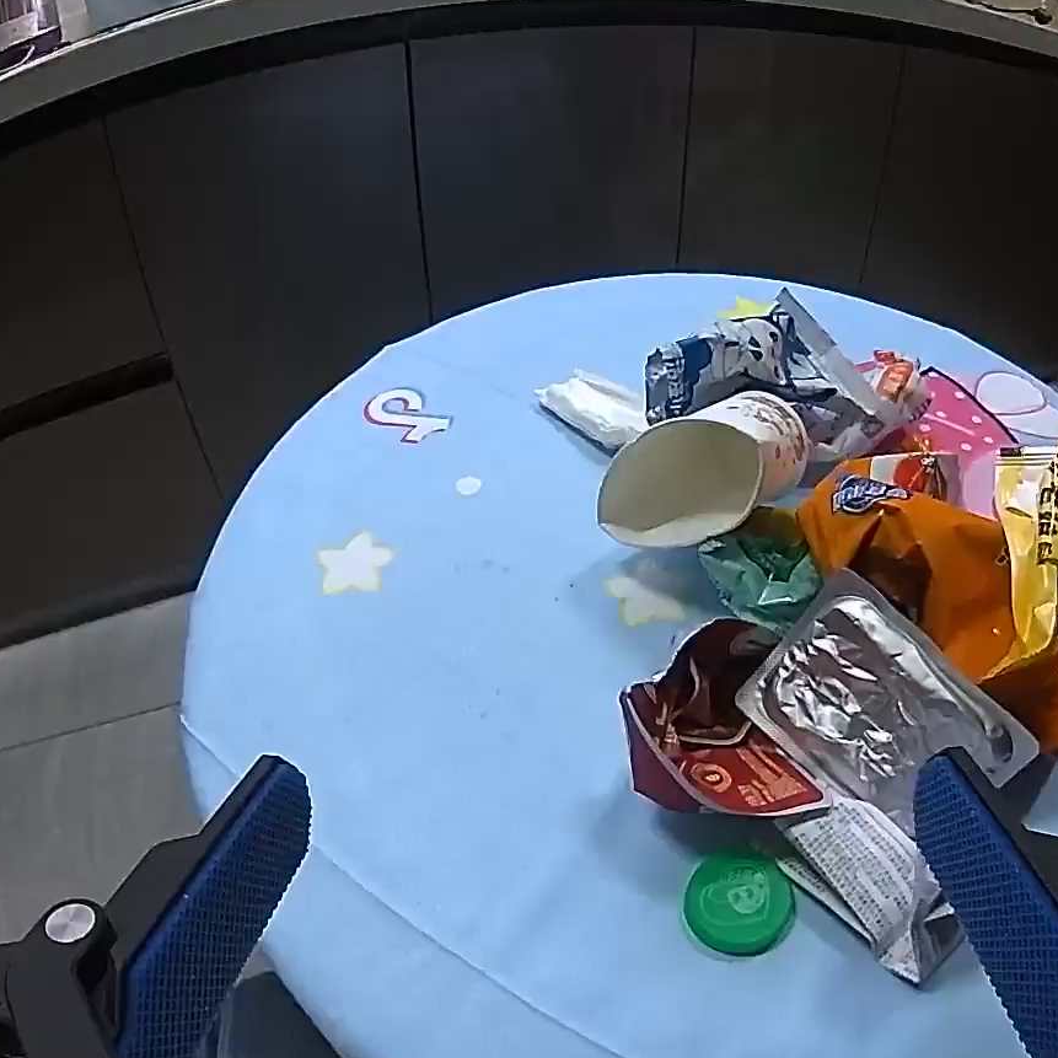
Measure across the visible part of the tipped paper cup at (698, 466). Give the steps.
Physical size ≈ 4.7 cm
Edges: (679, 418), (725, 532)
Size in pixels = √((725 - 679)² + (532 - 418)²) = 123 px
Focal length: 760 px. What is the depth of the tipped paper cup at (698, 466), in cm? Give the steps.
Depth = focal length · physical size / size in pixels = 760 · 4.7 / 123 = 29.0 cm
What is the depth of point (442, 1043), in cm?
19.9
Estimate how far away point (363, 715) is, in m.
0.28
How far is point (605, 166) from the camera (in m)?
0.84
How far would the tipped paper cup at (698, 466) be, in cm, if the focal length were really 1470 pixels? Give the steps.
Depth = focal length · physical size / size in pixels = 1470 · 4.7 / 123 = 56.2 cm
